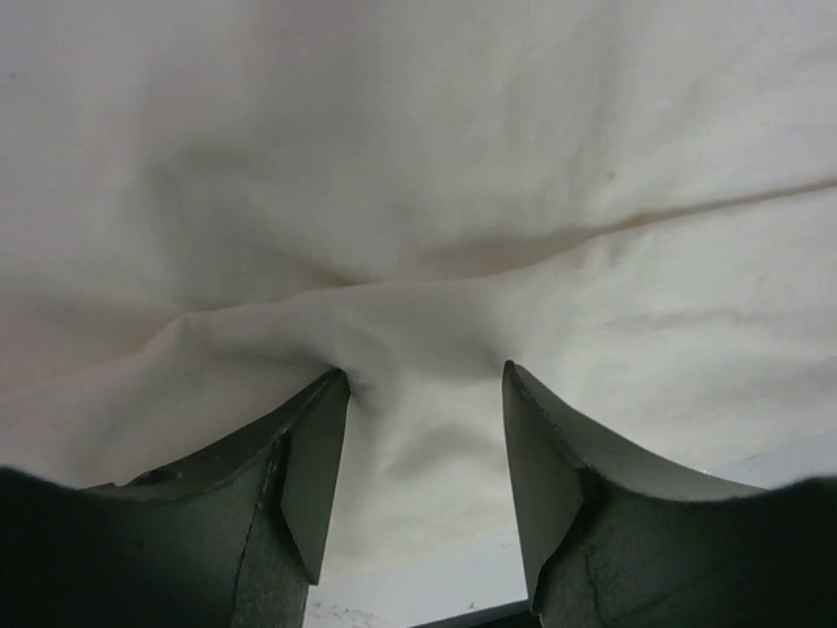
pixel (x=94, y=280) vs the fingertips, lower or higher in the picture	Higher.
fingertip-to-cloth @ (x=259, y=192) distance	68 millimeters.
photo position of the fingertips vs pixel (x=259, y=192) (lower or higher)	Lower.
